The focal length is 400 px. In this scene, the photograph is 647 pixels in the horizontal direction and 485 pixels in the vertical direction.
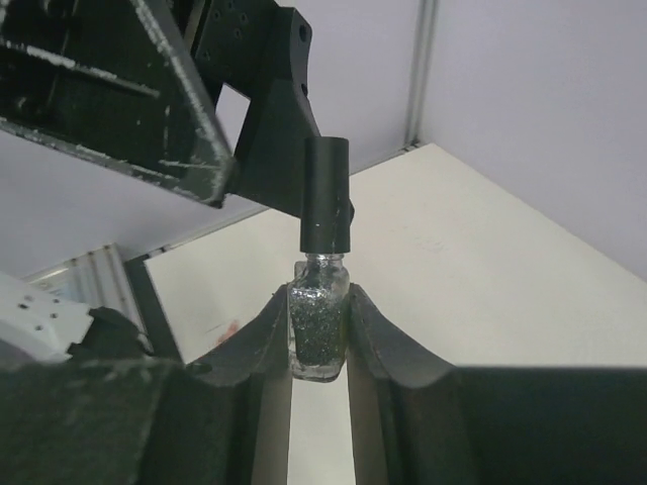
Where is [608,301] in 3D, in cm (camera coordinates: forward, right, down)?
(62.9, 45.6, 8.7)

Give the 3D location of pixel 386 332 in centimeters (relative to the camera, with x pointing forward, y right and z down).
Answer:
(9.7, 1.5, 2.1)

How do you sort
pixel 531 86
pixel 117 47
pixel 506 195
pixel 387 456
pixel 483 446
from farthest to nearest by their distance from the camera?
pixel 506 195 > pixel 531 86 > pixel 117 47 > pixel 387 456 > pixel 483 446

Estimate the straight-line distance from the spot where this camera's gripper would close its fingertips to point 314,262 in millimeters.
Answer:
30

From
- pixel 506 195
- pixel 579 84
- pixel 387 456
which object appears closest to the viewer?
pixel 387 456

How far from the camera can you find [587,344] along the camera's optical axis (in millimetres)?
579

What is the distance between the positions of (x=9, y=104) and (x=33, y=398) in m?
0.123

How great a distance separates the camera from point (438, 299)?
644 mm

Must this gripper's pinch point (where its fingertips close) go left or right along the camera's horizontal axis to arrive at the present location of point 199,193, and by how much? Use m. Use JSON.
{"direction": "left", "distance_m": 0.033}

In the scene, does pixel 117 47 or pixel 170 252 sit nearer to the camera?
pixel 117 47

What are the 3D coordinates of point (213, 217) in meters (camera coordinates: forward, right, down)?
(0.851, -0.240, -0.064)

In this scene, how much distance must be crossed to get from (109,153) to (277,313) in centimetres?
7.1

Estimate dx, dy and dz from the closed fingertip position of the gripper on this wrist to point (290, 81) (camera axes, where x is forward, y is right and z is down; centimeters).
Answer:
(4.9, -1.6, -10.2)

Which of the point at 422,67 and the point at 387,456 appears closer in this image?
the point at 387,456

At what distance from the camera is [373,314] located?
111 mm

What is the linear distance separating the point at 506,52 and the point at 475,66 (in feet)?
0.247

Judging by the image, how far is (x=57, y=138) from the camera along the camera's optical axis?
0.393 feet

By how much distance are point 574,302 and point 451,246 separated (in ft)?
0.707

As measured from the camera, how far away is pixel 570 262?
2.258 feet

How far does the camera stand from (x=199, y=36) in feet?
0.561

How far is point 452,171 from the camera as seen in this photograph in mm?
883

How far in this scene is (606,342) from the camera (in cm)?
58.1

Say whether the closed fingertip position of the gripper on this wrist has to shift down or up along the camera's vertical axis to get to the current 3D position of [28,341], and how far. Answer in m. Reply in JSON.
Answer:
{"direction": "down", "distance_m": 0.079}

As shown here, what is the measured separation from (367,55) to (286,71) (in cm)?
67.6

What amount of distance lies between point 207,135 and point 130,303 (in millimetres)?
636

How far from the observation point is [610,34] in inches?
21.93

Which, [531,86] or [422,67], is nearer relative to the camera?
[531,86]
